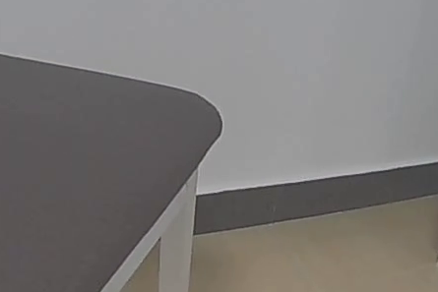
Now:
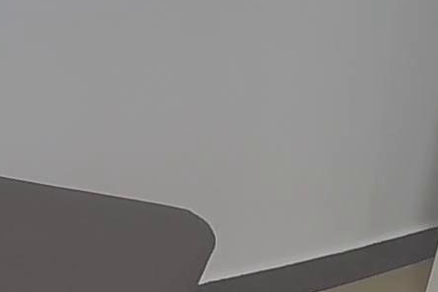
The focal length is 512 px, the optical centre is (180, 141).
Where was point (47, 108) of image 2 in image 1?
out of view
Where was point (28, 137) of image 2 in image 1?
[42, 26]
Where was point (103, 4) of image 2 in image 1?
out of view
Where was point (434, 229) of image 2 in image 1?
out of view
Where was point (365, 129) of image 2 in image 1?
[398, 46]
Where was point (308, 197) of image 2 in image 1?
[333, 112]
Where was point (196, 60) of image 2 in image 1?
out of view
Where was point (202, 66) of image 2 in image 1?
out of view
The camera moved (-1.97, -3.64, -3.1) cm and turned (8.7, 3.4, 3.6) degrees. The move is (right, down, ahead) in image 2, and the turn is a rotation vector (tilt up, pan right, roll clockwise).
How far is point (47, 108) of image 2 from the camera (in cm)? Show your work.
In image 1: out of view, so can't triangulate
Estimated depth ≈ 73.7 cm
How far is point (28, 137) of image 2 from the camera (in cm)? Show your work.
In image 1: (42, 26)
Lens distortion: too large to triangulate
Estimated depth ≈ 74.1 cm
